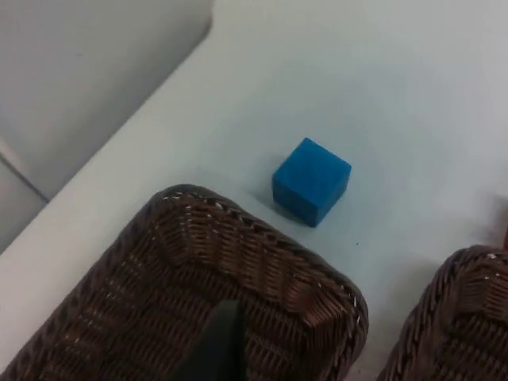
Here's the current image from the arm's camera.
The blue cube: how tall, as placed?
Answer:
about 5.0 centimetres
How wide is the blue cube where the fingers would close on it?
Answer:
about 5.8 centimetres
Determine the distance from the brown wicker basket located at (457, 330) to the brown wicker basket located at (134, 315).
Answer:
about 25.6 centimetres
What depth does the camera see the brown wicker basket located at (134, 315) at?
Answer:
about 39.8 centimetres
